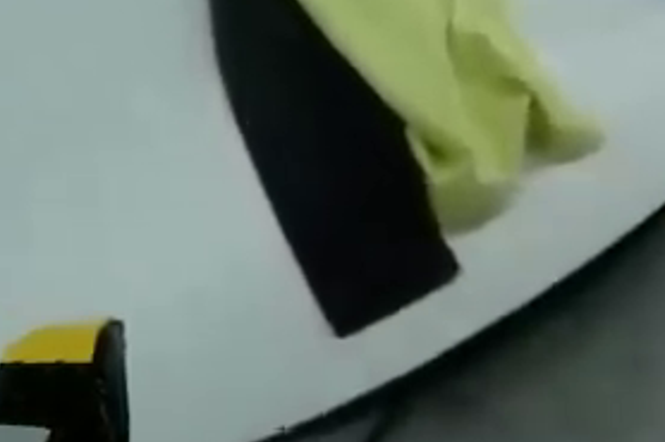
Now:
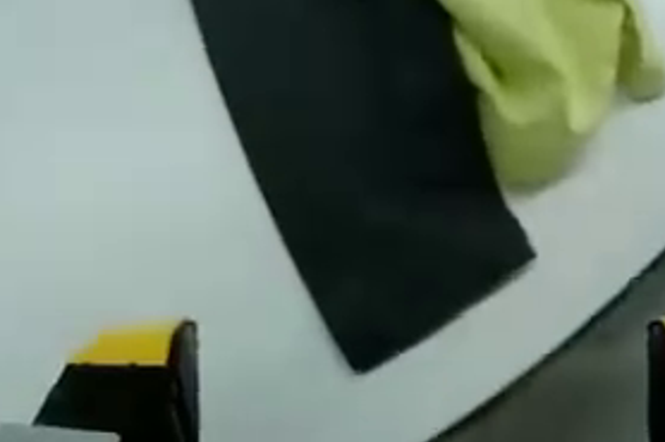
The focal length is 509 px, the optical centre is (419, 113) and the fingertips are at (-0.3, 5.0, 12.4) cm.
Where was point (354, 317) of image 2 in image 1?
[338, 304]
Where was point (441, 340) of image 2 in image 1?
[392, 323]
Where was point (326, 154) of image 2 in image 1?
[321, 207]
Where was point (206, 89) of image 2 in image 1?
[246, 168]
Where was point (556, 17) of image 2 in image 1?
[474, 112]
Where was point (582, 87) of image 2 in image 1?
[494, 158]
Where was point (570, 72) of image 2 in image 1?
[482, 150]
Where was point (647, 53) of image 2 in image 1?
[562, 125]
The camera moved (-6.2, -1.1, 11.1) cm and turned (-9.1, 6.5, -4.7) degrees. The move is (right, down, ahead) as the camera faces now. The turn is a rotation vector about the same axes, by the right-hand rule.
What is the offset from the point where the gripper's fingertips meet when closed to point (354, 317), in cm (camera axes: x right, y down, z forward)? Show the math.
Match in image 1: (338, 304)
Lens distortion: noticeable, but triangulation still works here
Without the rotation = (338, 304) rotated by (9.1, -6.5, 4.7) degrees = (270, 211)
Disparity in y = 211 - 317 = -106 px
Pixels from centre = 211 - 113 = 98 px
Depth = (focal length * move down - pixels from centre * move ahead) / disparity = (509 * (-1.1) - 98 * 11.1) / (-106) = (-559.9 - 1087.8) / (-106) = -1647.7 / (-106) = 15.5 cm
Right of the camera ~ -2.1 cm
Down from the camera ~ 6.7 cm
From the fingertips = (right, down, depth) - fingertips = (-2.1, 6.7, 15.5) - (-0.3, 5.0, 12.4) = (-1.8, 1.7, 3.1) cm
Between the fingers? no
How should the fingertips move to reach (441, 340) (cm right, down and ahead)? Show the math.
Match in image 1: (392, 323)
Lens distortion: noticeable, but triangulation still works here
Without the rotation = (392, 323) rotated by (9.1, -6.5, 4.7) degrees = (323, 231)
Disparity in x = 323 - 441 = -118 px
Pixels from centre = 323 - 419 = -96 px
Depth = (focal length * move right - pixels from centre * move ahead) / disparity = (509 * (-6.2) - (-96) * 11.1) / (-118) = (-3155.8 - (-1065.6)) / (-118) = -2090.2 / (-118) = 17.7 cm
Right of the camera ~ 0.8 cm
Down from the camera ~ 8.5 cm
From the fingertips = (right, down, depth) - fingertips = (0.8, 8.5, 17.7) - (-0.3, 5.0, 12.4) = (1.1, 3.5, 5.3) cm
Between the fingers? no
